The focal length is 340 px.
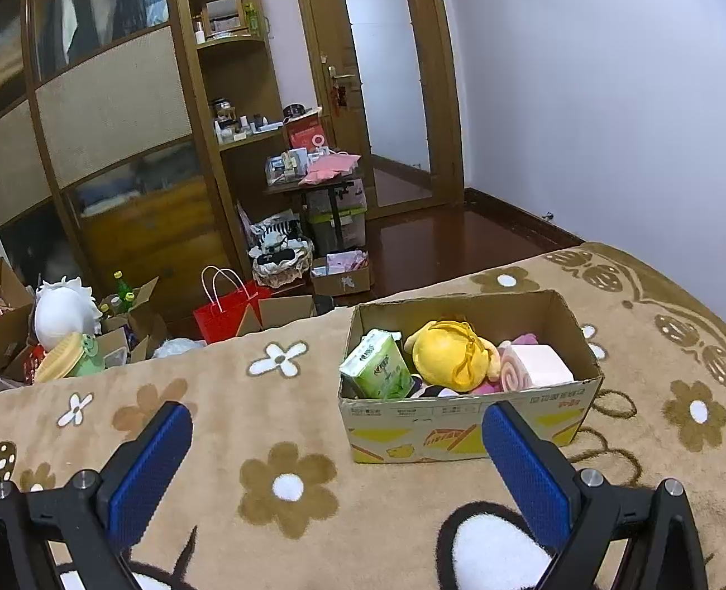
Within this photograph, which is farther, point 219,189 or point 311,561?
point 219,189

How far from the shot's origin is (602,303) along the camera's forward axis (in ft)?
1.570

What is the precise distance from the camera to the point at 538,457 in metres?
0.075

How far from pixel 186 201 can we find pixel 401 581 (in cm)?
146.1

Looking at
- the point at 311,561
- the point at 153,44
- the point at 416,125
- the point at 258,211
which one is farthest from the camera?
the point at 416,125

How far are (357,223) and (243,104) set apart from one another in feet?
2.674

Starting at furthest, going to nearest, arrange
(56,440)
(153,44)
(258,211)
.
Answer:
(258,211) → (153,44) → (56,440)

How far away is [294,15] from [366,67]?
1.761ft

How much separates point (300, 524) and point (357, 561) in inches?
2.78

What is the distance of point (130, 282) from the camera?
4.351 feet

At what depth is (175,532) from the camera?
267mm

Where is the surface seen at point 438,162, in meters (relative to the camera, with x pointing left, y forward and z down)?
(-0.512, 2.141, -0.880)

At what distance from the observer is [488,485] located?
292 millimetres

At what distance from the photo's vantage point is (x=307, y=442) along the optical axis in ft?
1.206

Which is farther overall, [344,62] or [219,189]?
[344,62]

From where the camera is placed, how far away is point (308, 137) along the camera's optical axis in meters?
1.645

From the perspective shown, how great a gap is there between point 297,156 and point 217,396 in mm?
1103

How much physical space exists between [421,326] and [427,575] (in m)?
0.273

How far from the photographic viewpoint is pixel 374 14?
1564 millimetres

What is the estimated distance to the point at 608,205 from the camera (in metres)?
1.241

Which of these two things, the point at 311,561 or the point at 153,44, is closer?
the point at 311,561

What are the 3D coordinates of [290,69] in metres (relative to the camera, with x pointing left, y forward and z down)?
(0.368, 1.554, -1.229)

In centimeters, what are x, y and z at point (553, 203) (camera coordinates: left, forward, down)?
(-102.0, 159.1, -48.7)
